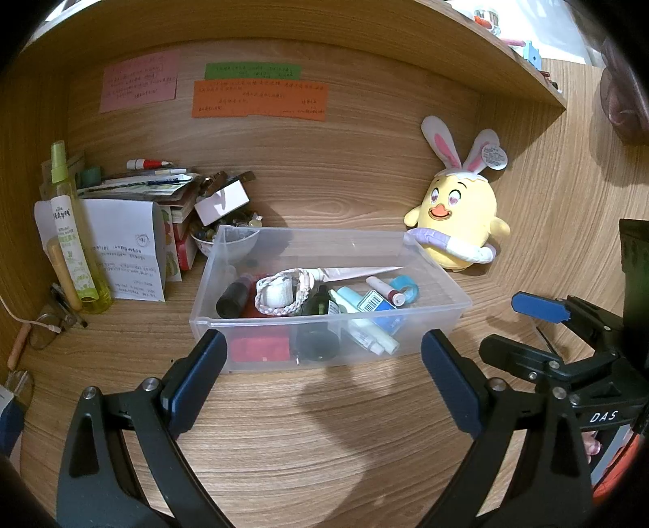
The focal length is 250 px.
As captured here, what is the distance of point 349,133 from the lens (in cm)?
36.8

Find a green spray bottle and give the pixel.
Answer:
[73, 228]

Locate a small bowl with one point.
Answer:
(208,245)

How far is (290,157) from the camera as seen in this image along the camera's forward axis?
36.8cm

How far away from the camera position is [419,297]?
0.307m

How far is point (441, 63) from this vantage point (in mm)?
268

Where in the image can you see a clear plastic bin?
[442,280]

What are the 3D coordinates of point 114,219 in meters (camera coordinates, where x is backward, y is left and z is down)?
(-0.201, 0.233, -0.049)

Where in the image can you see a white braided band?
(280, 293)

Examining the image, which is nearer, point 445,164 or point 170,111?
point 170,111

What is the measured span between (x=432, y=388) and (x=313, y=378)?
12.1 centimetres

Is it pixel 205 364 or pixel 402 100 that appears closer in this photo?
pixel 205 364

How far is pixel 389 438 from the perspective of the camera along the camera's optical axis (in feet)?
0.551

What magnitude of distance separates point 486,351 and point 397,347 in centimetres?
12.2

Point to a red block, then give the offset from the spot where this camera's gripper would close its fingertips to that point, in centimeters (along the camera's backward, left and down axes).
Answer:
(260, 347), offset (-5.7, 5.1, 3.2)

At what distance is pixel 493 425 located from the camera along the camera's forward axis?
0.154 feet

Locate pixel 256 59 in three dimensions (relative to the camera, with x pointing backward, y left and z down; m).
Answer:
(-0.267, 0.100, -0.301)

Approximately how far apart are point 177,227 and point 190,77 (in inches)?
9.08

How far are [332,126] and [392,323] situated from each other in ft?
1.025

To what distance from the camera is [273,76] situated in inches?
11.42

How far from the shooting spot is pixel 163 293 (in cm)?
26.5

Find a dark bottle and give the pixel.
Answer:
(316, 325)

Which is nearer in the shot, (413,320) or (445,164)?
(413,320)
